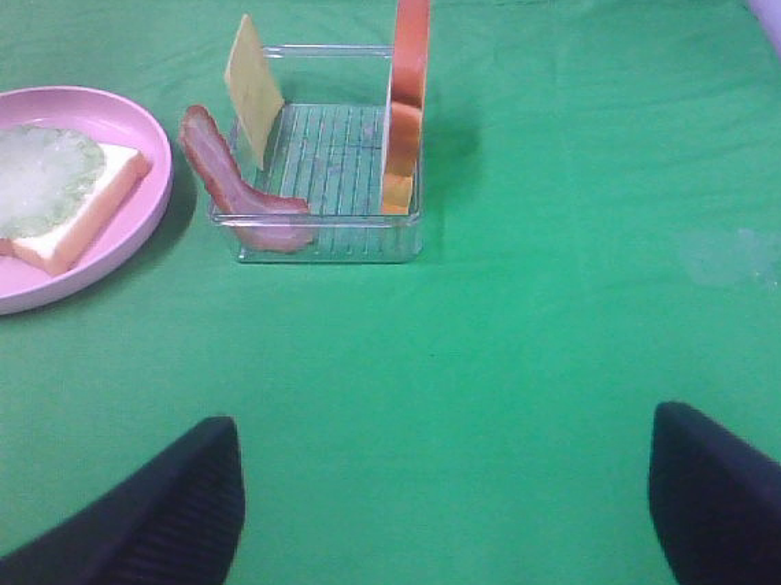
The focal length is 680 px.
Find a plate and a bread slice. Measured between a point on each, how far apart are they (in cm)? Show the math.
Plate: pixel (114, 119), depth ≈ 52.4 cm
Bread slice: pixel (52, 252), depth ≈ 43.5 cm
Gap in the image plane ≈ 10.4 cm
Depth gap = 52.4 - 43.5 = 8.9 cm
Straight-line distance = √(gap in the image plane² + depth gap²) = √(10.4² + 8.9²) = 13.7 cm
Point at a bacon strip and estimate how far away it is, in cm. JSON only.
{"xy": [206, 147], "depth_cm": 42.2}
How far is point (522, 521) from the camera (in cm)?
35.2
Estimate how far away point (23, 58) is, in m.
0.598
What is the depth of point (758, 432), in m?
0.386
